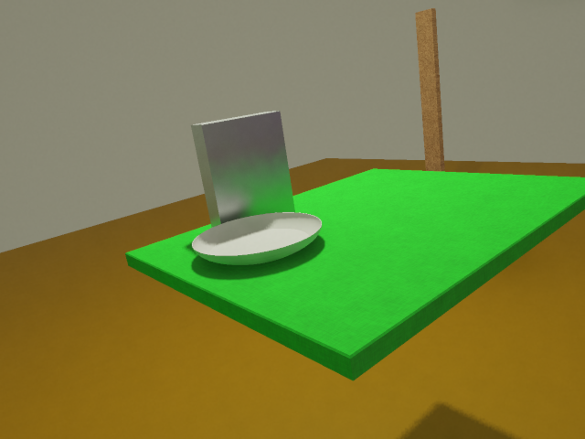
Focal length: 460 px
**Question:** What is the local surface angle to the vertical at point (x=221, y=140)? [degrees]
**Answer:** 0°

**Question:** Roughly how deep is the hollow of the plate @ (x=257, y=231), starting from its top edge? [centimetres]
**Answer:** 2.5 centimetres

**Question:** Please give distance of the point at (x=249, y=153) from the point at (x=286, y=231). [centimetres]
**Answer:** 18.9 centimetres

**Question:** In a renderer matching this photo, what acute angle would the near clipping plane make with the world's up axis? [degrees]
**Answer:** 16°

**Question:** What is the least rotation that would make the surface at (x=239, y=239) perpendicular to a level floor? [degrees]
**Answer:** 89°

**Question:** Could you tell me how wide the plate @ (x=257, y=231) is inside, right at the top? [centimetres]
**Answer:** 22.8 centimetres

